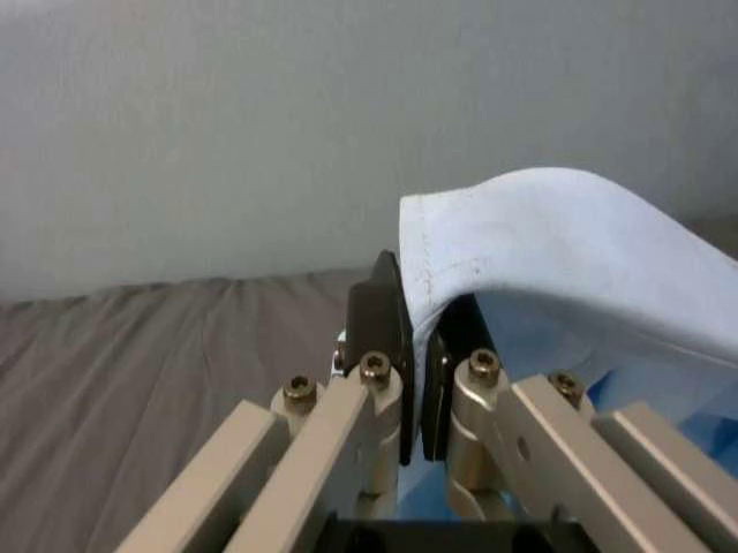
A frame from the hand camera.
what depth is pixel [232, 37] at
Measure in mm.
444mm.
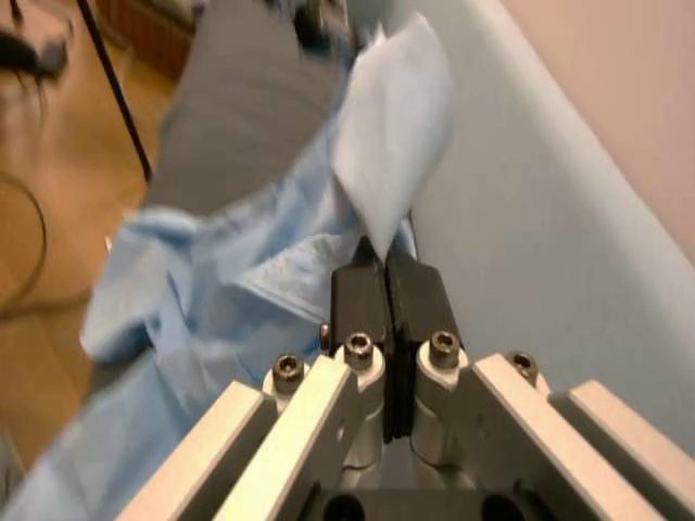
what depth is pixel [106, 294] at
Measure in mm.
422mm.
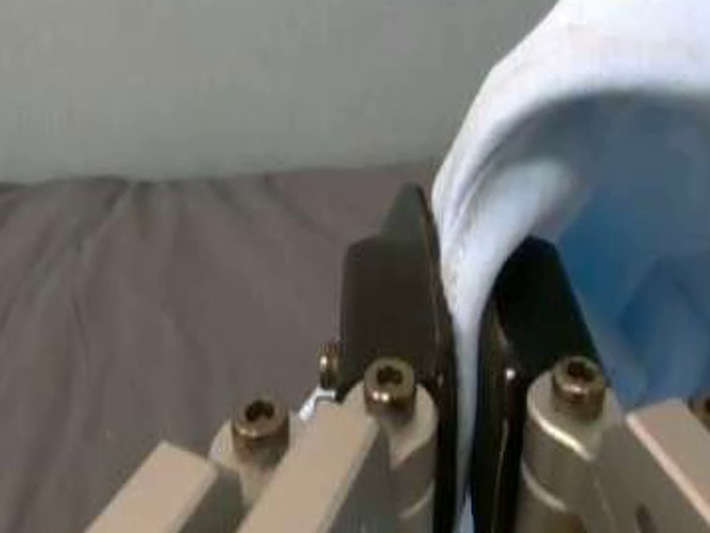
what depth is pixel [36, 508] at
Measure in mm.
395mm.
